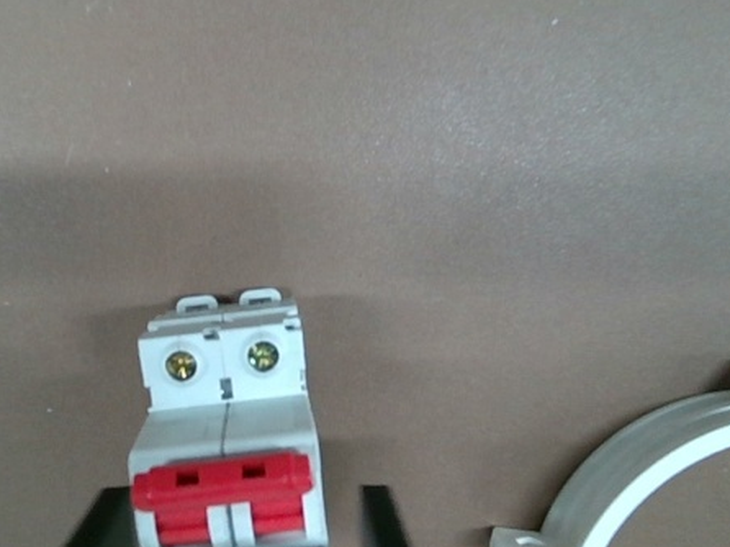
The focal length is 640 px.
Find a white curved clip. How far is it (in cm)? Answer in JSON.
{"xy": [684, 433], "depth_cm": 16.9}
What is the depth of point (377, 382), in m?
0.179
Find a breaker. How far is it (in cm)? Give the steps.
Pixel: (226, 470)
Edges: (131, 483), (320, 464)
Apparent span = √((320 − 131)² + (483 − 464)²) = 190 px
Real span ≈ 3.3 cm
Depth = focal length × real span / apparent span = 640 × 3.3 / 190 = 11.1 cm
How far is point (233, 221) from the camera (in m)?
0.170
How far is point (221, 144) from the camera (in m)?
0.166
